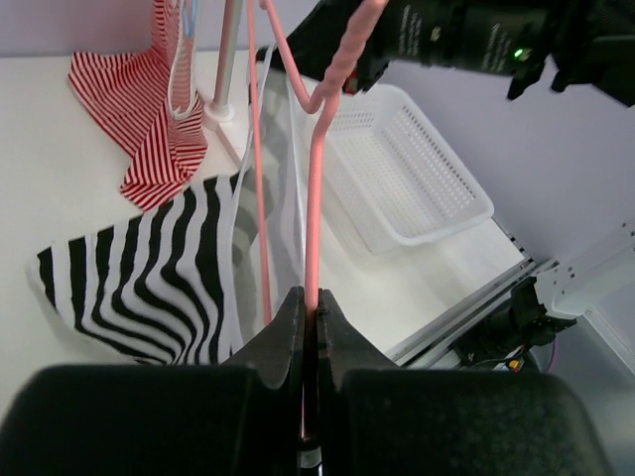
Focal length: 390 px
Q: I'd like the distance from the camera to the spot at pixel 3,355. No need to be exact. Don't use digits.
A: Four hundred eleven millimetres
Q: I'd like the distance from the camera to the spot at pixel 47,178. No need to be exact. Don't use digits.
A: Five hundred thirty-four millimetres
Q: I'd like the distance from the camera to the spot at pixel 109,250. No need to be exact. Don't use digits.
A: Five hundred fourteen millimetres
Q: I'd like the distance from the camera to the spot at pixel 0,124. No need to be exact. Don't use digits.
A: Five hundred fifty-two millimetres
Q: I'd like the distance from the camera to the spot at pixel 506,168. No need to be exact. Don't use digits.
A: Eight hundred eighty-five millimetres
